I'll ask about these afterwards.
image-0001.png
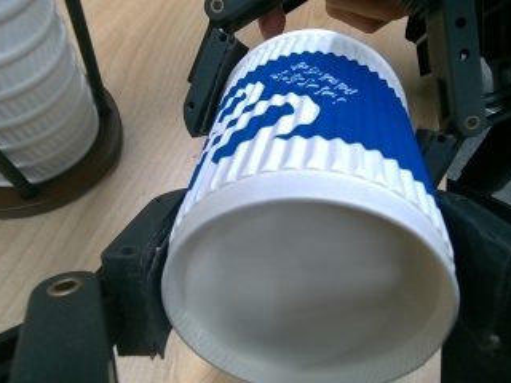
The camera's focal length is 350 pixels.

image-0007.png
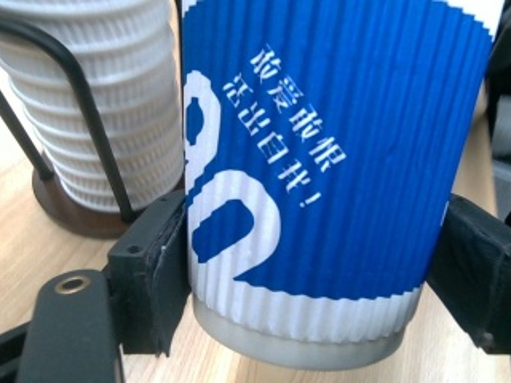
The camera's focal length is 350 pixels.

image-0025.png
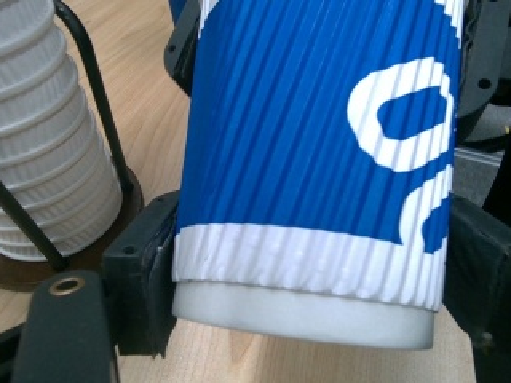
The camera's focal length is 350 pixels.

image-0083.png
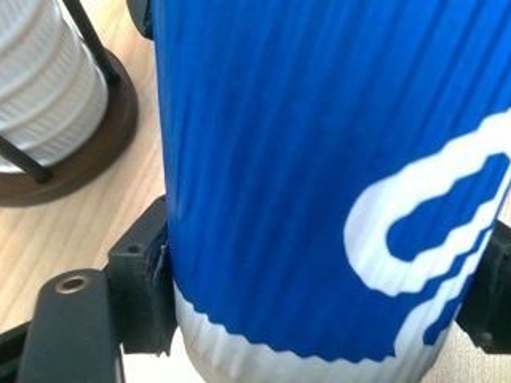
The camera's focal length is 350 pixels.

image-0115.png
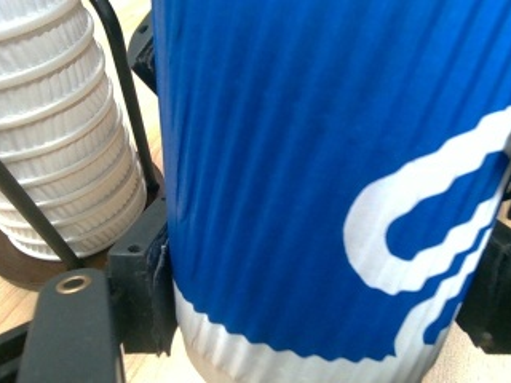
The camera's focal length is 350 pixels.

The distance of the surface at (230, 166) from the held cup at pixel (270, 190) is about 7 mm.
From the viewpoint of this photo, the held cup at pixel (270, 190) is 48 mm away.
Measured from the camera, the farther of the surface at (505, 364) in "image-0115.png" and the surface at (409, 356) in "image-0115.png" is the surface at (505, 364) in "image-0115.png".
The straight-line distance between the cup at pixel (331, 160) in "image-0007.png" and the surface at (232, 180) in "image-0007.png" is 18 mm.
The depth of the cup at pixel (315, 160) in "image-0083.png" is 45 mm.
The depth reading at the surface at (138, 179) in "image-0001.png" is 213 mm.
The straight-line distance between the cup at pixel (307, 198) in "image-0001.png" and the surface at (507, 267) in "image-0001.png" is 42 mm.
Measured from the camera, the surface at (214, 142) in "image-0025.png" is 65 mm away.
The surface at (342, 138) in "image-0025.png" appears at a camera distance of 61 mm.
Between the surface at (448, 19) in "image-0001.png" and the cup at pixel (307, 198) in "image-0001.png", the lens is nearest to the cup at pixel (307, 198) in "image-0001.png".
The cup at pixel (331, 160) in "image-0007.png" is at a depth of 56 mm.
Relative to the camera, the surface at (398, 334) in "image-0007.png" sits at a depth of 75 mm.
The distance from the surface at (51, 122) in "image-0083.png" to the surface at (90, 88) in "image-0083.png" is 26 mm.
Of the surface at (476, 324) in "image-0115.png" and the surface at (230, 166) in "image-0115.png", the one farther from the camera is the surface at (476, 324) in "image-0115.png".
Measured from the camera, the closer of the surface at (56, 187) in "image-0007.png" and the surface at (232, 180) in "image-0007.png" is the surface at (232, 180) in "image-0007.png".
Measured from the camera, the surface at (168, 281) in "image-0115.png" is 76 mm away.
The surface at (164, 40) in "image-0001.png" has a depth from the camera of 276 mm.
